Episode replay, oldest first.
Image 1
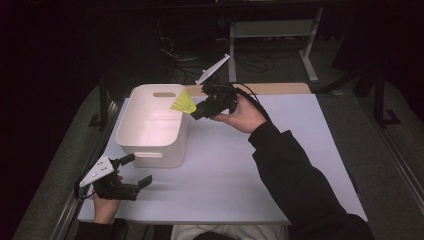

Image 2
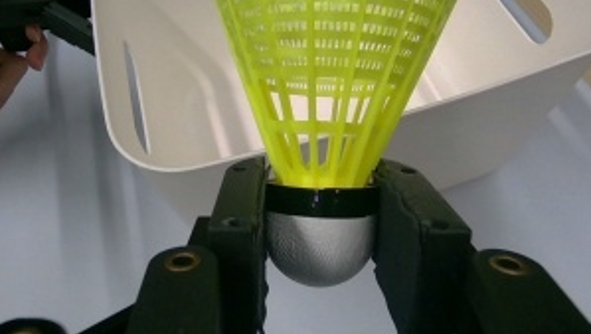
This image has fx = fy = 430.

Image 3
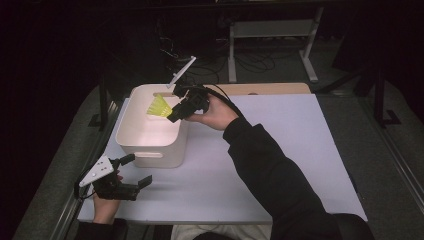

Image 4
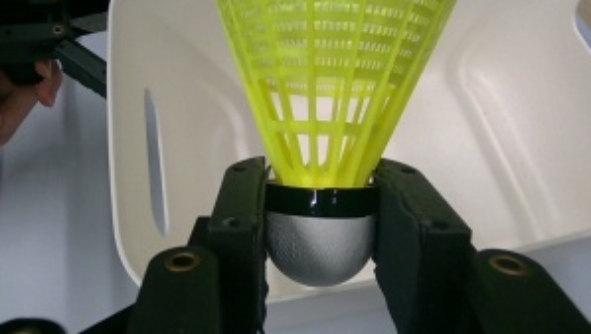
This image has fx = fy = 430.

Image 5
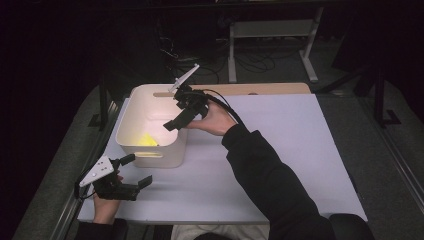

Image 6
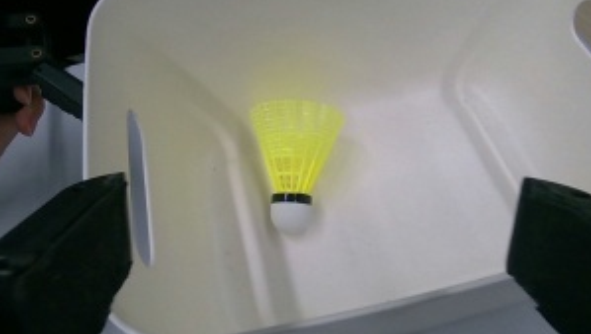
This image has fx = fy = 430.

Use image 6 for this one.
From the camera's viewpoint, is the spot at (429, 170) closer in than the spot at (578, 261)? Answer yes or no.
No.
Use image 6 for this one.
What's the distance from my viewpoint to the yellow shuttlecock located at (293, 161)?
About 273 millimetres.
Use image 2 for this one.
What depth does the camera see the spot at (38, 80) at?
About 391 millimetres.
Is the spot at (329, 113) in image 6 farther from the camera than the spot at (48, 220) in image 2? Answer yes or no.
No.
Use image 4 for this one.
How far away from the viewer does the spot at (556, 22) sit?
About 272 millimetres.
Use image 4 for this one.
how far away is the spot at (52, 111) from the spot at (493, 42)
About 354 millimetres.
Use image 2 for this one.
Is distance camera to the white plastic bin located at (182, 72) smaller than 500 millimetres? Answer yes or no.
Yes.
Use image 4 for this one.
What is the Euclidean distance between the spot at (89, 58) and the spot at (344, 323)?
About 217 millimetres.
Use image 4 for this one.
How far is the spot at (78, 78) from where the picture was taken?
About 229 millimetres.
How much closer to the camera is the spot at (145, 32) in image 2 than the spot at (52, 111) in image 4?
57 millimetres.
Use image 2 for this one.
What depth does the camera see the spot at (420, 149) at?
About 229 millimetres.
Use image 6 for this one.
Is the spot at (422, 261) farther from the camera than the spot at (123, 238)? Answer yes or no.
Yes.
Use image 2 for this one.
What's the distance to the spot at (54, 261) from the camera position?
About 312 millimetres.
